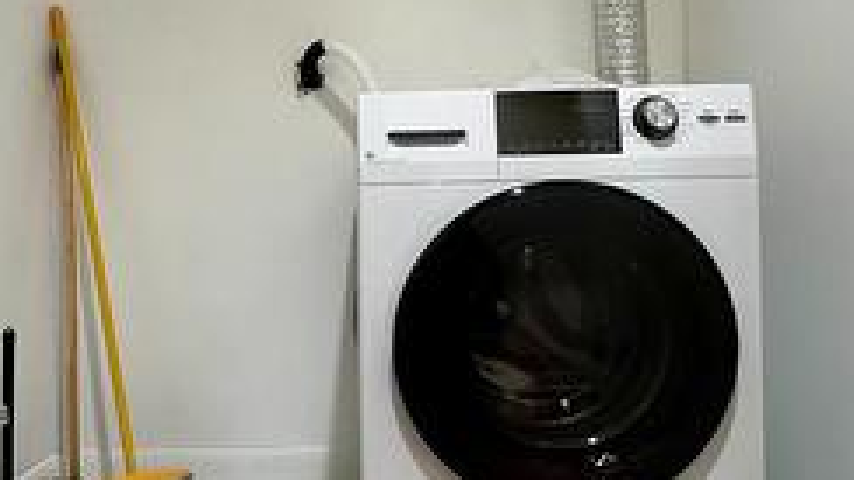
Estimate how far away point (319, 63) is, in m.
1.916
